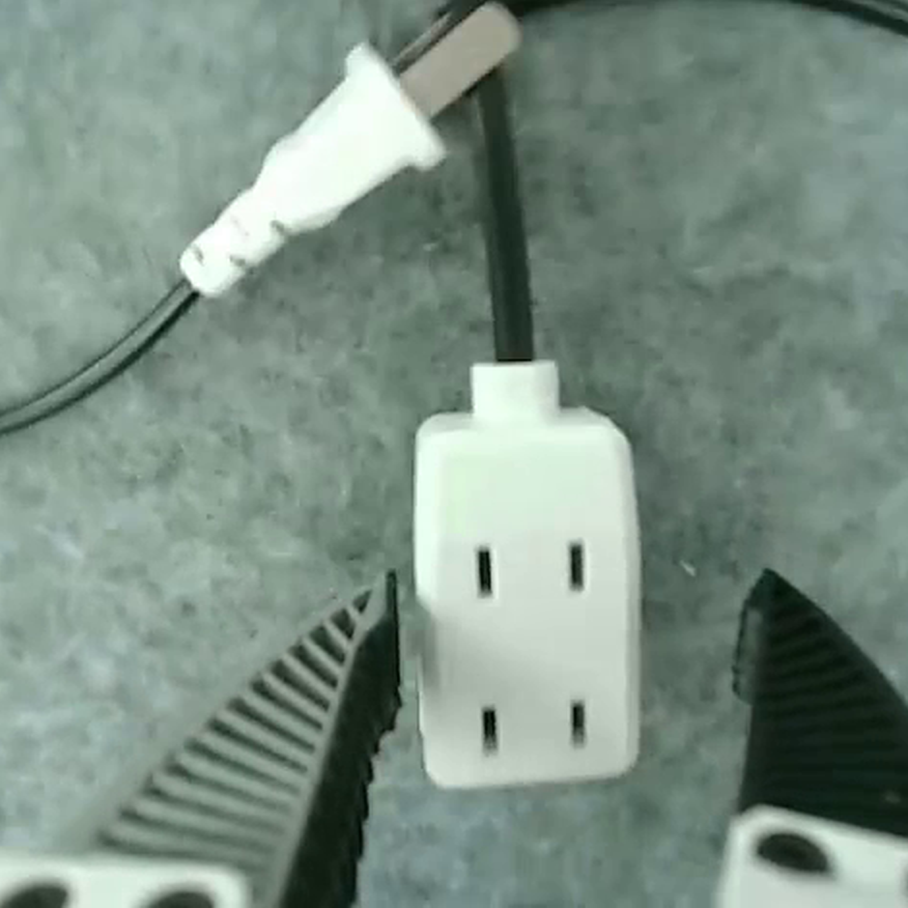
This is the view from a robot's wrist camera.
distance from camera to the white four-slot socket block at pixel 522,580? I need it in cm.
I'd say 12.0 centimetres.
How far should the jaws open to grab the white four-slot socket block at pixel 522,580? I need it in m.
roughly 0.031 metres
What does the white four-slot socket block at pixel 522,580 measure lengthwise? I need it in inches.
It comes to about 2.4 inches.
